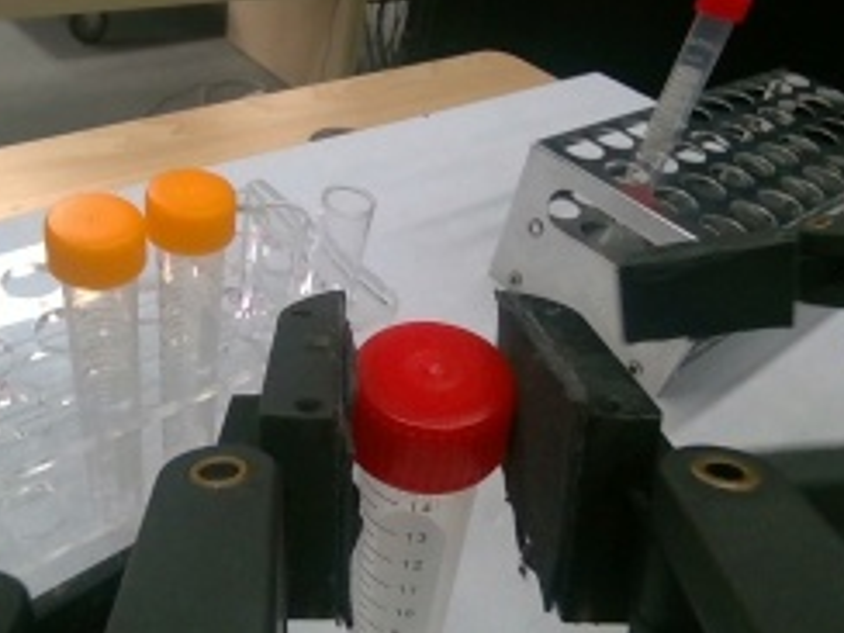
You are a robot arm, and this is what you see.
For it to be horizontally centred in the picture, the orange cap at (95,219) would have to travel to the right.
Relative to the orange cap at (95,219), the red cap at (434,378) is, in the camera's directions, 0.06 m right, 0.03 m down and 0.07 m back.
